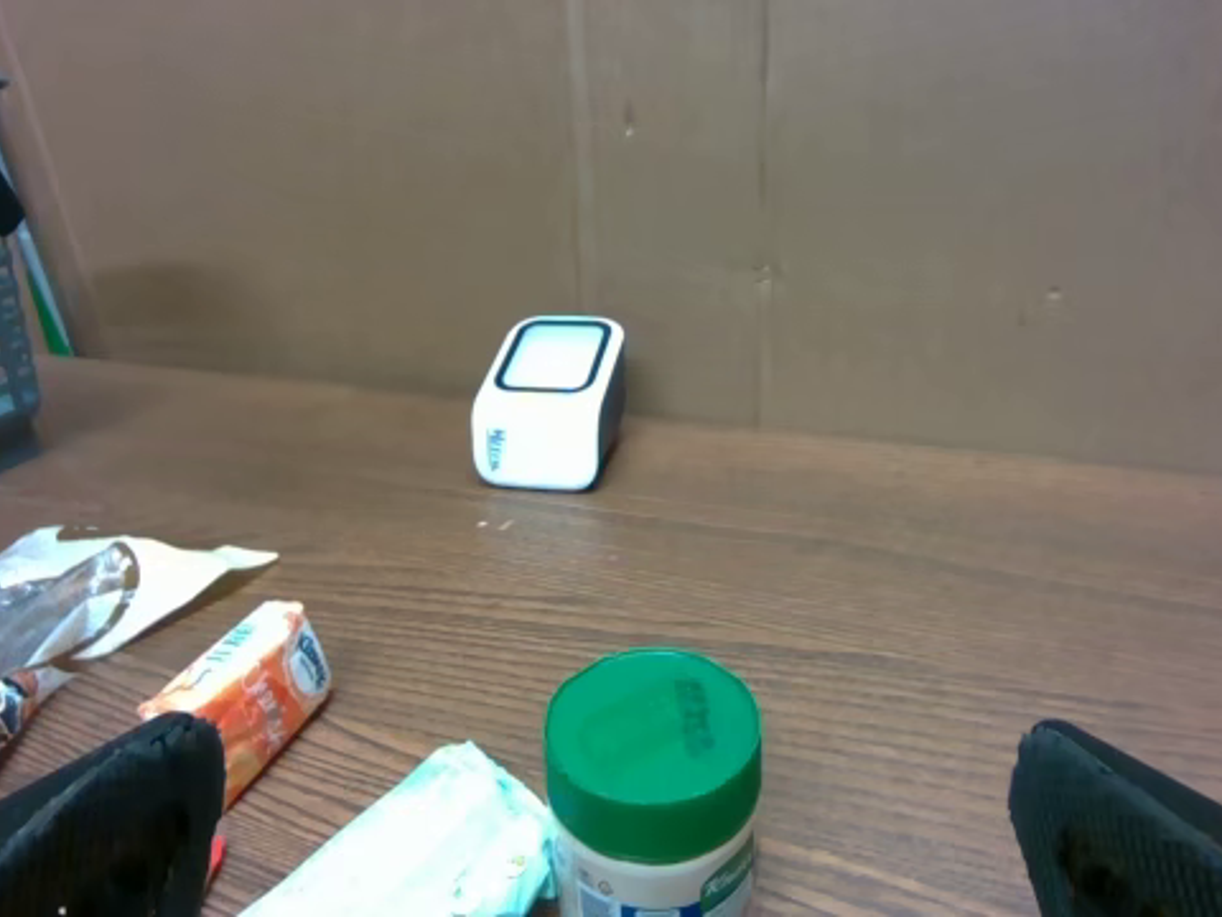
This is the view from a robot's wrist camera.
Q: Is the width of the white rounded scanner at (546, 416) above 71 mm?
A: Yes
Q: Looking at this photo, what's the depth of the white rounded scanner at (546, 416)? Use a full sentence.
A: The camera's distance to the white rounded scanner at (546, 416) comes out to 544 mm.
